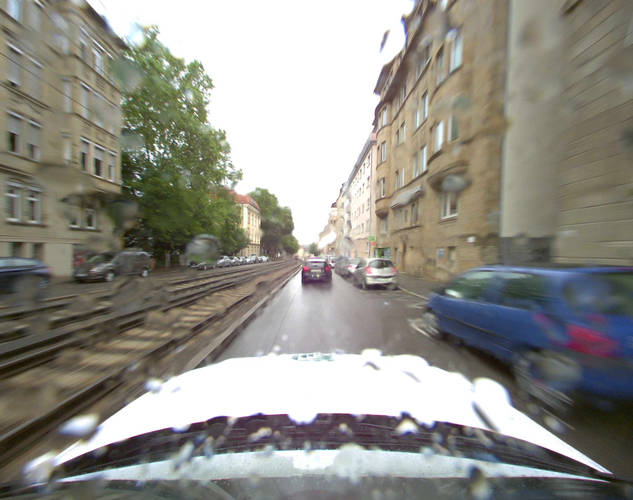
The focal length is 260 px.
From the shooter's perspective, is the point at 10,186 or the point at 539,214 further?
the point at 10,186

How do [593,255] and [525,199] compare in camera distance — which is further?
[525,199]

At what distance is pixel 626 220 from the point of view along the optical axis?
230 inches

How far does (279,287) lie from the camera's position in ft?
38.4

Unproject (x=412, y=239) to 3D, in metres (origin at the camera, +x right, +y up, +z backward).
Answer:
(6.42, 0.72, -17.64)

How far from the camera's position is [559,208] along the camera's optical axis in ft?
24.2

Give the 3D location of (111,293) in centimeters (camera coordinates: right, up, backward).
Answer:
(-765, -159, -944)

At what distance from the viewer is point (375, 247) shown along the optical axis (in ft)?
90.7

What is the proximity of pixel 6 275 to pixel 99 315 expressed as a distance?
711cm

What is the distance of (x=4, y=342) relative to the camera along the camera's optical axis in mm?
4279

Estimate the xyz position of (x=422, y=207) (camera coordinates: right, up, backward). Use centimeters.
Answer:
(660, 260, -1652)

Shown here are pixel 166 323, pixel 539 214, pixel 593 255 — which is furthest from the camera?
pixel 539 214

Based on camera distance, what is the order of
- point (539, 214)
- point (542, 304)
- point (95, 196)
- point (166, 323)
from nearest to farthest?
1. point (542, 304)
2. point (166, 323)
3. point (539, 214)
4. point (95, 196)

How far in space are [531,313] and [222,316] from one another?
605 cm

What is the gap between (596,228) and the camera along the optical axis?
637 cm

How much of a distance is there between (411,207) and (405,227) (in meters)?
1.44

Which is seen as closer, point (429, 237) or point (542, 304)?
point (542, 304)

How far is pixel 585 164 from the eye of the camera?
671 cm

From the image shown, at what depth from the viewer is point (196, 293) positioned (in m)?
9.63

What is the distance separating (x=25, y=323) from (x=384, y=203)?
2317 centimetres

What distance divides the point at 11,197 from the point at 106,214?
6.22m

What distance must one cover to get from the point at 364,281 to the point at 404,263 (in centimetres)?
885

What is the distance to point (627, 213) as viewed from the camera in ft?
19.1
